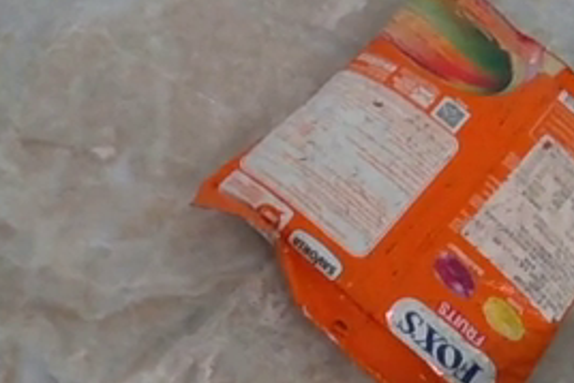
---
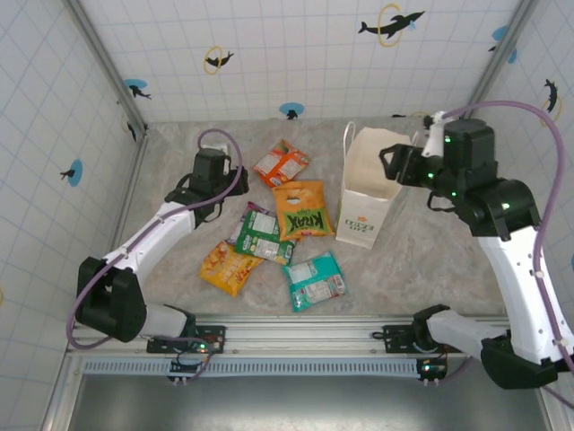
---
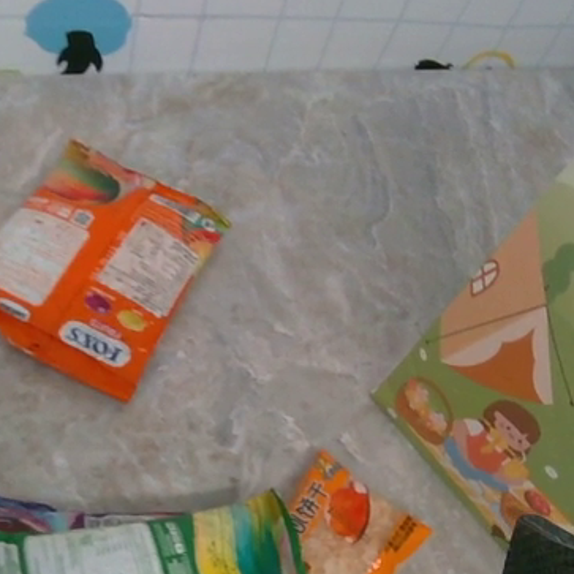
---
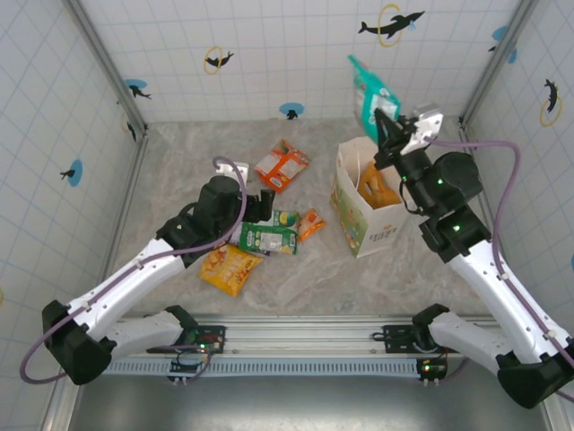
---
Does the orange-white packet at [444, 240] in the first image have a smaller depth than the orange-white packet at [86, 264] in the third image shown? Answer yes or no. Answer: yes
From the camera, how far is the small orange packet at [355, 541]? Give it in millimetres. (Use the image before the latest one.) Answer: ~329 mm
